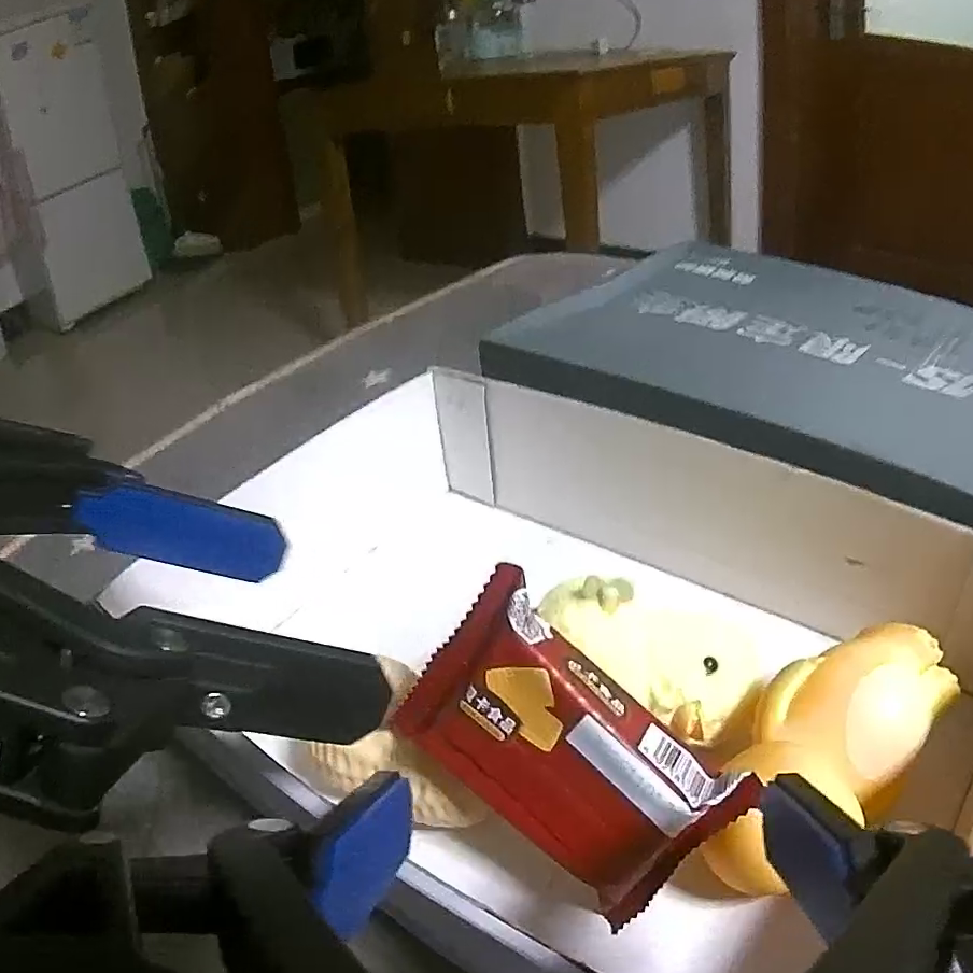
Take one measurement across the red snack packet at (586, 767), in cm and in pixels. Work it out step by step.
Physical size: about 8.1 cm
Edge pixels: (447, 641), (686, 857)
Size in pixels = sqrt((686 - 447)^2 + (857 - 641)^2) = 322 px
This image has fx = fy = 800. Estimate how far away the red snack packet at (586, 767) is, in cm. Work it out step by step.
Distance from the camera = focal length * physical size / size in pixels = 800 * 8.1 / 322 = 20.1 cm
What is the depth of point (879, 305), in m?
0.380
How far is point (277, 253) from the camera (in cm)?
310.4
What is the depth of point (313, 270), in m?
2.828
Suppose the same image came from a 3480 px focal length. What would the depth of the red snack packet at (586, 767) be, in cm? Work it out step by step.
Distance from the camera = focal length * physical size / size in pixels = 3480 * 8.1 / 322 = 87.5 cm
